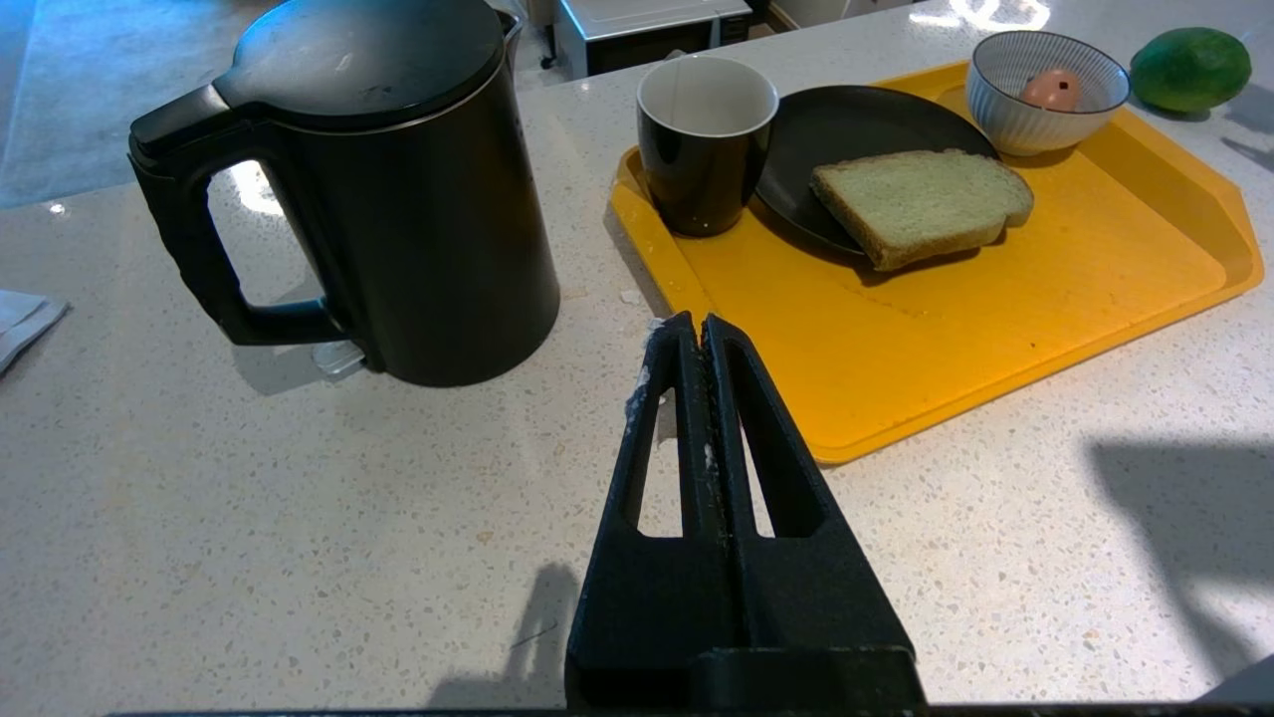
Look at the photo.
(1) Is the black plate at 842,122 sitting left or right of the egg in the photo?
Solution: left
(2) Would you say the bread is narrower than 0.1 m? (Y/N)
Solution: N
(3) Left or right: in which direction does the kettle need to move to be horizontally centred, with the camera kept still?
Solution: right
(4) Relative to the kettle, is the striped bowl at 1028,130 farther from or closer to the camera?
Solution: farther
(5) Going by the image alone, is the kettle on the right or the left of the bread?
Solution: left
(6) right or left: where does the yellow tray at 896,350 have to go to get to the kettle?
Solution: left
